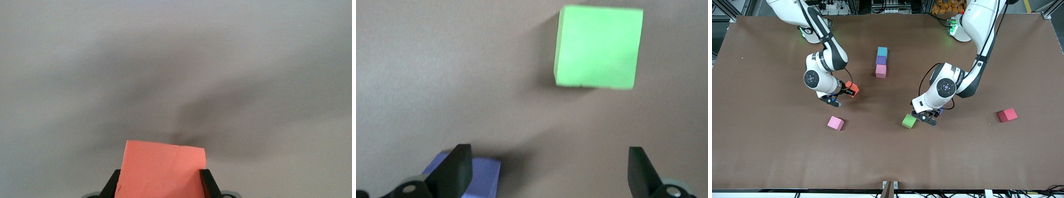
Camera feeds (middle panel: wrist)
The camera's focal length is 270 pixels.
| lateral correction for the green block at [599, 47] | Right. |
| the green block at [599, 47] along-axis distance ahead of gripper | 0.04m. |
